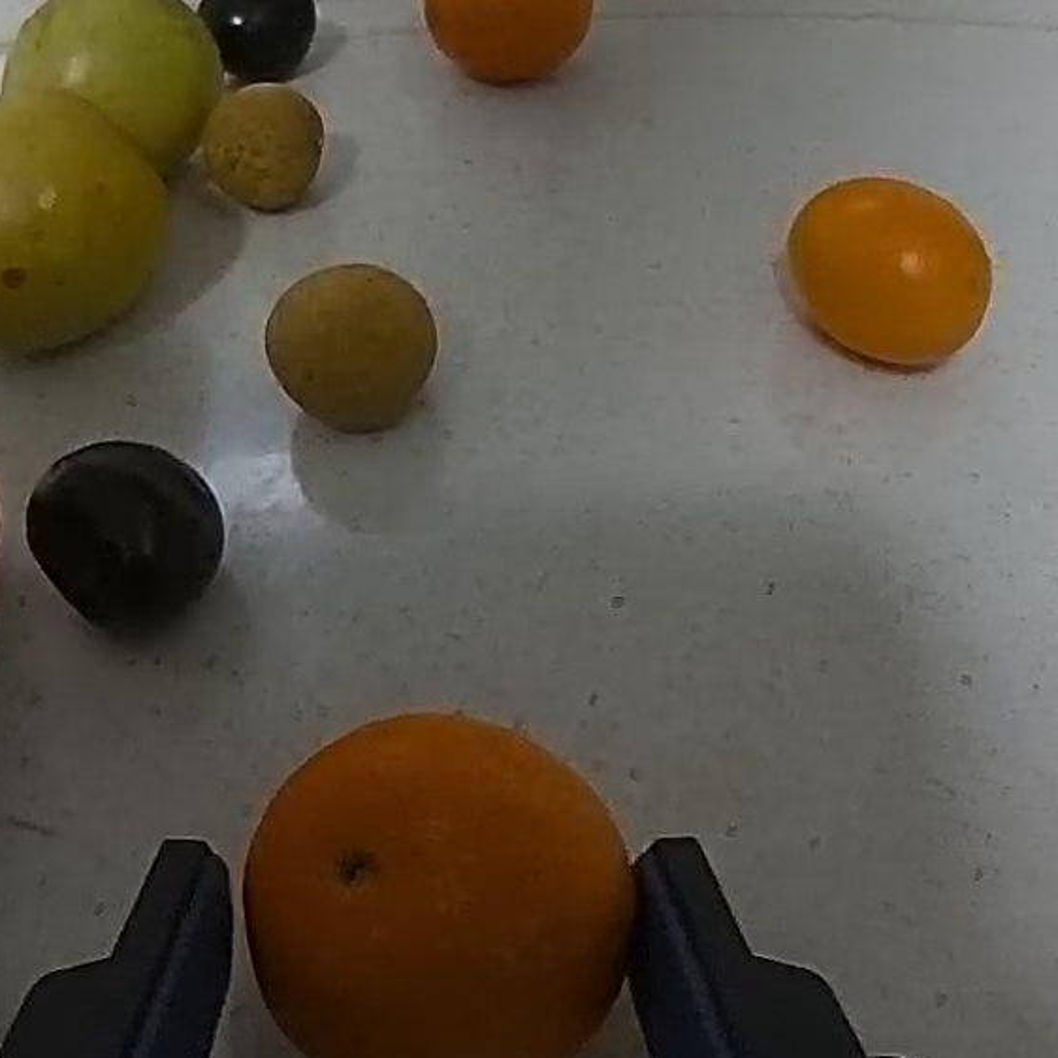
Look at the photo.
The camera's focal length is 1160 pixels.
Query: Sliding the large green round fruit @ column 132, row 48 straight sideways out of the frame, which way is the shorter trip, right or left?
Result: Left
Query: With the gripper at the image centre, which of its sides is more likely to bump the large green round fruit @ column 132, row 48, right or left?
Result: Left
